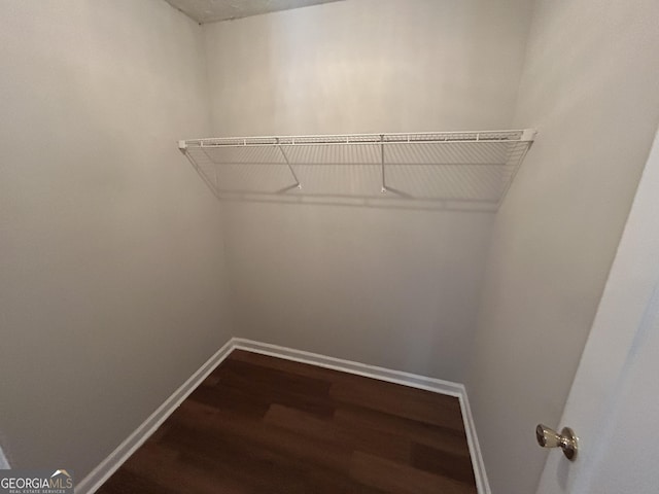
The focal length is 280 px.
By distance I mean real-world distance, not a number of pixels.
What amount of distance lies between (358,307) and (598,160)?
1440mm

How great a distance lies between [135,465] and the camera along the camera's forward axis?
1439 mm

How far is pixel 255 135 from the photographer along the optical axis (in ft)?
5.76

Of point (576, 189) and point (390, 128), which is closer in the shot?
point (576, 189)

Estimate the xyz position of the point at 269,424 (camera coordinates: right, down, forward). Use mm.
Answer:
(-362, 1067, 1665)

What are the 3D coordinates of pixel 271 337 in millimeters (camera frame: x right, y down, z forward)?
(-465, 721, 2217)

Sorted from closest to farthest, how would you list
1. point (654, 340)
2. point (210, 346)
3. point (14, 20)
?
point (654, 340) → point (14, 20) → point (210, 346)

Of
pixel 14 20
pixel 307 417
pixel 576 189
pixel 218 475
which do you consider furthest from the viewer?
pixel 307 417

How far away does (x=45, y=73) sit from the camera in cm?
103

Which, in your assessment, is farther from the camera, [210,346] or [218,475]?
[210,346]

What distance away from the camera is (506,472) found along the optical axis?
1090 mm

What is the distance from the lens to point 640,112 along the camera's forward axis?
0.55 m

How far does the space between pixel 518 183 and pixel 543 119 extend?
28cm

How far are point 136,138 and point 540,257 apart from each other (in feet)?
6.04

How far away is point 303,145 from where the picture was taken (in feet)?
5.49

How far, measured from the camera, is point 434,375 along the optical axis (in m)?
1.89

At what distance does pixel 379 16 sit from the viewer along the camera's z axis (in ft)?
4.60

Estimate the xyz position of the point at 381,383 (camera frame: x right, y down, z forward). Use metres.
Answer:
(0.37, 0.97, 1.97)

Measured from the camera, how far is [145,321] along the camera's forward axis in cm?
154

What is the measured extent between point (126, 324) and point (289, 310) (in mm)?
996

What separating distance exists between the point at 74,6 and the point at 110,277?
1.12 meters

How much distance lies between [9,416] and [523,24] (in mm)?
2636

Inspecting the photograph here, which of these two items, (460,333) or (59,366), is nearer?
(59,366)
